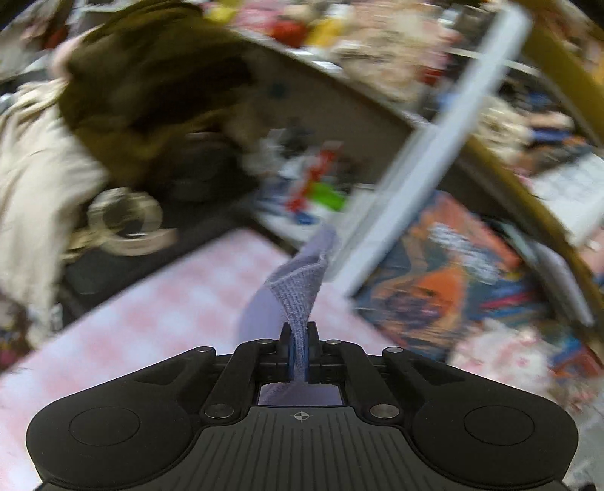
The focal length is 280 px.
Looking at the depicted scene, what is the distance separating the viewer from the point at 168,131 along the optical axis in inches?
10.89

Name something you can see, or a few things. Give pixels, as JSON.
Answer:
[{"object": "ribbed lilac cuff", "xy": [298, 298]}]

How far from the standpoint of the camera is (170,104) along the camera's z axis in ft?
0.888

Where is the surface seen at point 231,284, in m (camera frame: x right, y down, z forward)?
(-0.088, 0.029, 0.338)

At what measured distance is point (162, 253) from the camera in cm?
27.6

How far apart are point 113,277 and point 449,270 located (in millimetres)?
427

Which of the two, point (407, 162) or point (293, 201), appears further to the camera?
point (293, 201)

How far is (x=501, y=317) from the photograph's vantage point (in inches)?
18.38

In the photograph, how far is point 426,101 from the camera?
1.193 feet

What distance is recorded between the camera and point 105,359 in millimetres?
177

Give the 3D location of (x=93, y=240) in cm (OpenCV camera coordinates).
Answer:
(-21.6, -2.1, 23.3)

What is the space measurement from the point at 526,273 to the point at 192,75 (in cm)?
65.0

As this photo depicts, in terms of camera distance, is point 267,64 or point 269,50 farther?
point 267,64

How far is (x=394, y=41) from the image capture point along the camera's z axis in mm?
295

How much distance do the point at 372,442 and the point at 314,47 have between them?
0.526 metres

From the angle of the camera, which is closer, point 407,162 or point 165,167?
point 165,167

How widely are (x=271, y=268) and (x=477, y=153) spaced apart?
359 millimetres

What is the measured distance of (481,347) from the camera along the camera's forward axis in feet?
1.310
